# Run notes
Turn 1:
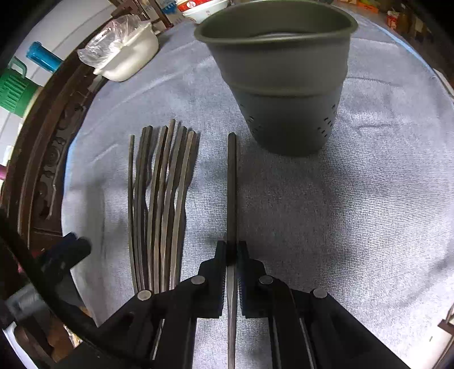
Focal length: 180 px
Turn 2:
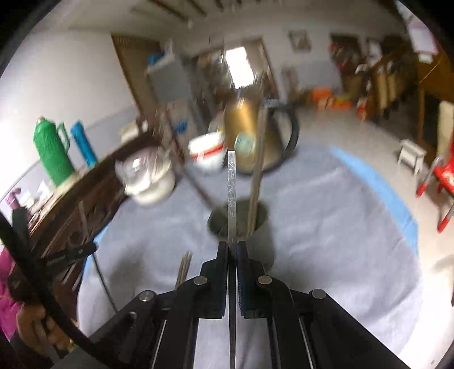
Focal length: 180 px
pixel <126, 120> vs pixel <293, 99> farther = pixel <293, 99>
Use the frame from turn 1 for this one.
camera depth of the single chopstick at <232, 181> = 0.138m
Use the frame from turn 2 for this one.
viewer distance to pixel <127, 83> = 1.778m
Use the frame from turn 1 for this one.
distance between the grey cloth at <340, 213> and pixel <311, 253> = 0.036m
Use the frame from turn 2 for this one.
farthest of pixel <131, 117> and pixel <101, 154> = pixel <131, 117>
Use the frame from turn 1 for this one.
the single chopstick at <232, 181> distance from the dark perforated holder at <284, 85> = 0.088m
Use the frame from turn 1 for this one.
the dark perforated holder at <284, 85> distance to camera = 0.060m
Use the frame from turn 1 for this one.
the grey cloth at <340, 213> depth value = 0.107m
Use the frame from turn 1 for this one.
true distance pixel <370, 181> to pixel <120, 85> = 0.496m
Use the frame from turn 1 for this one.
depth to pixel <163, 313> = 0.061m
